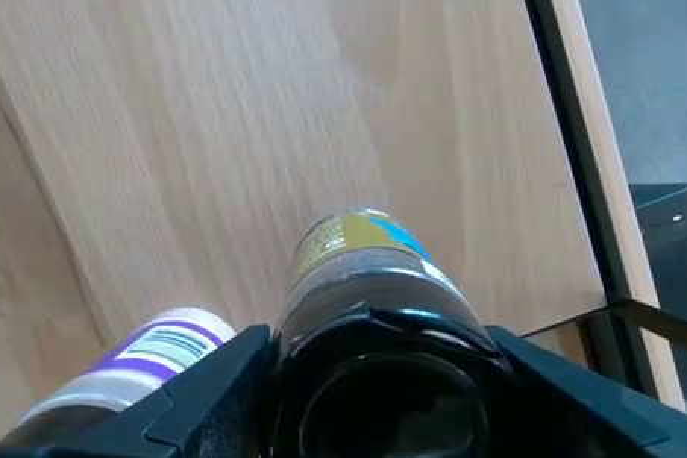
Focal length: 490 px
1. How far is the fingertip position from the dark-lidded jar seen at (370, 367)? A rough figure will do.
1 inch
